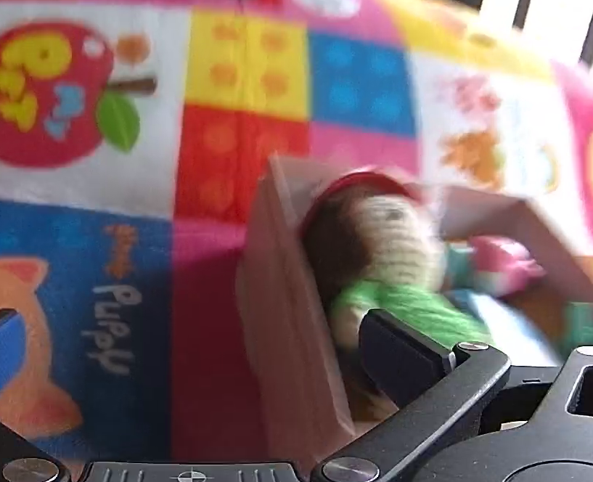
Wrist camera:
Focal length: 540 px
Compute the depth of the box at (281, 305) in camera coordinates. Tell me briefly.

23.6cm or so.

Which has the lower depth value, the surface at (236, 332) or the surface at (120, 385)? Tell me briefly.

The surface at (120, 385) is nearer.

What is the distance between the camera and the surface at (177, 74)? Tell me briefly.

Around 39.0cm.

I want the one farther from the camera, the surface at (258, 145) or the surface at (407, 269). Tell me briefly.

The surface at (258, 145), I'd say.

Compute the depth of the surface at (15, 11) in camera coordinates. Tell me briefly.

Estimated at 37.1cm.

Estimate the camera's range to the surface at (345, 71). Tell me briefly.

Looks like 44.4cm.

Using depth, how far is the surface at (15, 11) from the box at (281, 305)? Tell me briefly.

That's roughly 33.5cm.

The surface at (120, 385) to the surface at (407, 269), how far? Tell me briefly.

Approximately 13.6cm.

